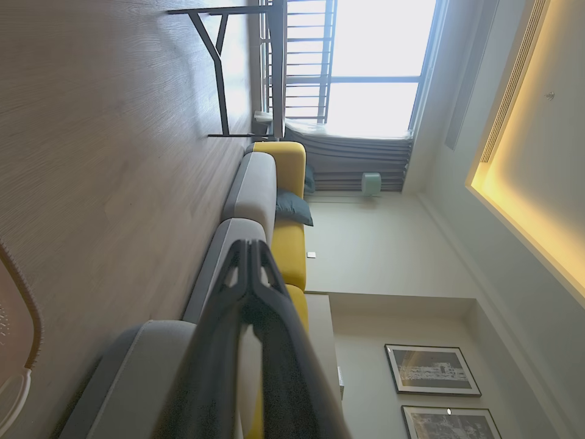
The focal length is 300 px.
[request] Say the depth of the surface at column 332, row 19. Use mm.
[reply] Close to 3247 mm.
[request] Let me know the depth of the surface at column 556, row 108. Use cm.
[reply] About 228.2 cm.
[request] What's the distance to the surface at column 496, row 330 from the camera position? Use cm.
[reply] Approximately 243.7 cm.
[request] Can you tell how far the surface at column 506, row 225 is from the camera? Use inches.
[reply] Depth: 102.0 in.
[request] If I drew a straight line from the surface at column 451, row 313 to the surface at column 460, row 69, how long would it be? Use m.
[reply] ~2.504 m
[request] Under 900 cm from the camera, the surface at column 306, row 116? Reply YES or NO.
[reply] YES
